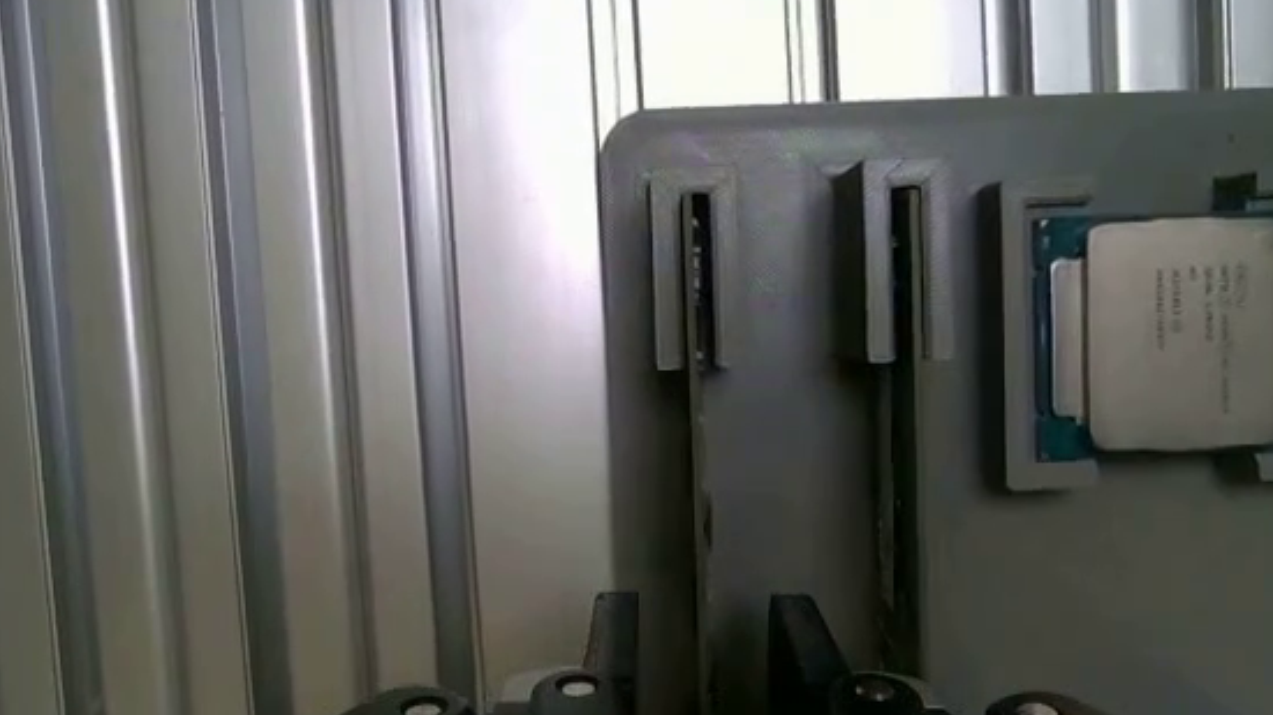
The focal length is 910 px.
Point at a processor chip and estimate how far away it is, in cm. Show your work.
Pixel: (1186, 295)
Endpoints: (1188, 218), (1188, 450)
Apparent size = 450 - 218 = 232 px
Physical size ≈ 4.2 cm
Distance from the camera = focal length · physical size / apparent size = 910 · 4.2 / 232 = 16.5 cm
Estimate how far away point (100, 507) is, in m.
0.186
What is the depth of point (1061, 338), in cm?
16.5
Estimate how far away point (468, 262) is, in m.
0.184
